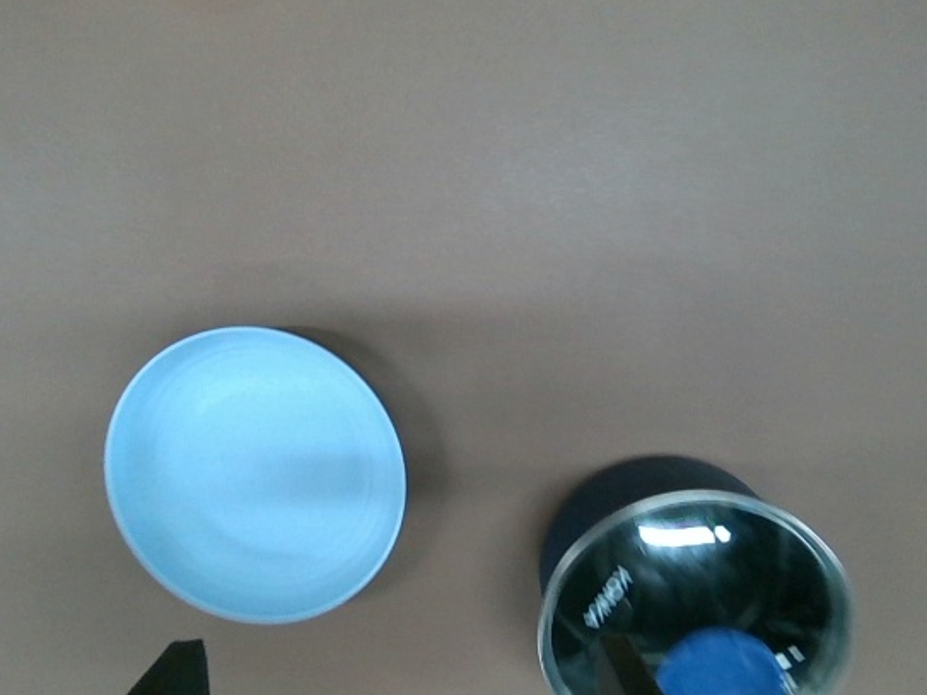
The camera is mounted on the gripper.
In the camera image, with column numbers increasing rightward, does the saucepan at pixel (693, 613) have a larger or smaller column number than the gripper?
Larger
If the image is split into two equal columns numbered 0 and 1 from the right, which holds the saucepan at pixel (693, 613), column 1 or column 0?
Column 0
